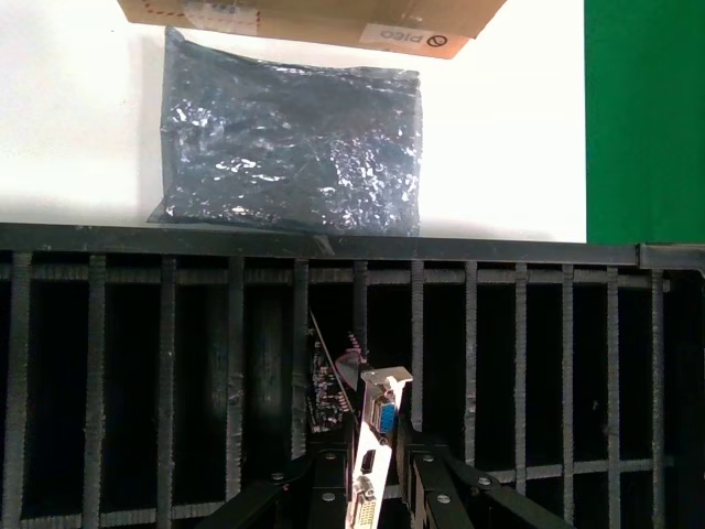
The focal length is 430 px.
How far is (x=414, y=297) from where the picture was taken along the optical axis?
0.286 meters

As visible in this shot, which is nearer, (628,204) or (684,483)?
(684,483)

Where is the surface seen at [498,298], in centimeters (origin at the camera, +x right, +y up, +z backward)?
(10.4, -2.2, -31.2)

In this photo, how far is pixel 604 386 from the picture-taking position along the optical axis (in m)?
0.318

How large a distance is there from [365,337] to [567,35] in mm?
419

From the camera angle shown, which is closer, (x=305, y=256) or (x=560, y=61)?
(x=305, y=256)

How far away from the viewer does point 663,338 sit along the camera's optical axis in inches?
12.76

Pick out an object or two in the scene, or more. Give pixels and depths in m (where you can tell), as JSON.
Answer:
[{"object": "graphics card", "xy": [349, 414]}, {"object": "black container", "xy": [329, 243], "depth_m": 0.253}]

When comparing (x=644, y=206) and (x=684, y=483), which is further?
(x=644, y=206)

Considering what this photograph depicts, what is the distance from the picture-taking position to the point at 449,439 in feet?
0.981

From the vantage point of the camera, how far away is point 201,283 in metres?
0.258

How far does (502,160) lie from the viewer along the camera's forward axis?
1.461 feet

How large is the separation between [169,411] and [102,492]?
0.191ft

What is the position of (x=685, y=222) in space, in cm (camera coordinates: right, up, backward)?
(48.9, 6.7, -63.1)

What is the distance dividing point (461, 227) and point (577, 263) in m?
0.139

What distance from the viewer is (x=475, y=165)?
0.439m

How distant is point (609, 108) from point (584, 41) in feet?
1.139

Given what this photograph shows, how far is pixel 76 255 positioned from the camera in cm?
23.8
